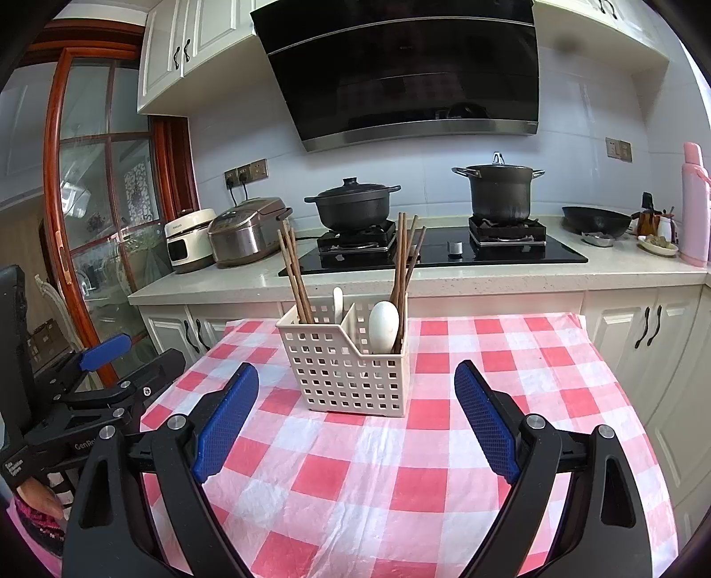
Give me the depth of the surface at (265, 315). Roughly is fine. I'd say 69 cm.
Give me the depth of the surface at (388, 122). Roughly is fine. I'd say 84 cm.
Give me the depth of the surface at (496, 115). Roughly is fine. I'd say 72 cm.
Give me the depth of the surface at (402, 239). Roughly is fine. I'd say 33 cm.
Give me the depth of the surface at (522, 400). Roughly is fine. I'd say 31 cm.
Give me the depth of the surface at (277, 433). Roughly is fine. I'd say 33 cm.
